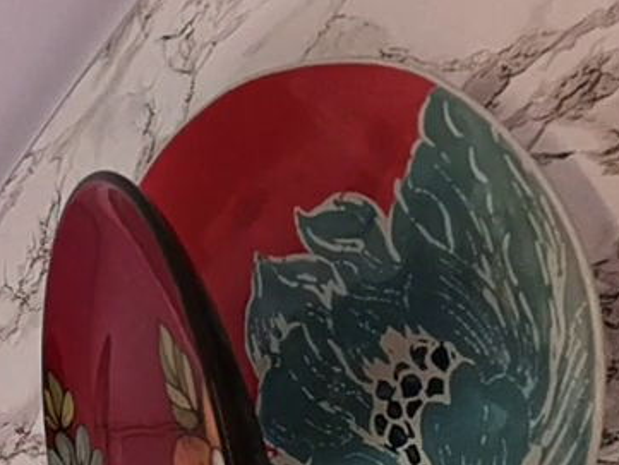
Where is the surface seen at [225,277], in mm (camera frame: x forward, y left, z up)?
(231, 33, -18)

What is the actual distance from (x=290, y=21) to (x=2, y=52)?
21.9 centimetres

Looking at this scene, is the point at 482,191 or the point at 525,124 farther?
the point at 525,124

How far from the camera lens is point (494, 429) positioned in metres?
0.155

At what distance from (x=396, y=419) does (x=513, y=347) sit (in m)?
0.045

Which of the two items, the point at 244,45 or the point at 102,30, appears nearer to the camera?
the point at 244,45

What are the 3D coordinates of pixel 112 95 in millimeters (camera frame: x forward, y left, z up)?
(348, 123, 86)

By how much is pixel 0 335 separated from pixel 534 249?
1.282 ft

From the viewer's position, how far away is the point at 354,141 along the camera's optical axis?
195mm

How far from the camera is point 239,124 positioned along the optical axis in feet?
0.716

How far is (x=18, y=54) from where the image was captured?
0.357 metres

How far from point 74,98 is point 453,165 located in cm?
30.2

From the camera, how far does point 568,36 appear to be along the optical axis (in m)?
0.183

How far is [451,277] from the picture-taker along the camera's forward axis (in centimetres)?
17.1

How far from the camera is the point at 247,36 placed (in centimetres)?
27.9

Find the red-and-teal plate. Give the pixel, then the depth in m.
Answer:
[431,323], 0.175 m

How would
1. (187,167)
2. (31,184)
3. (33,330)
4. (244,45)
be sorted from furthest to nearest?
1. (31,184)
2. (33,330)
3. (244,45)
4. (187,167)

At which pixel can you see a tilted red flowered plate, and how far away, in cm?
[114, 390], 16.5 cm

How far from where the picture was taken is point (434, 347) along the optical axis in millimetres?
174
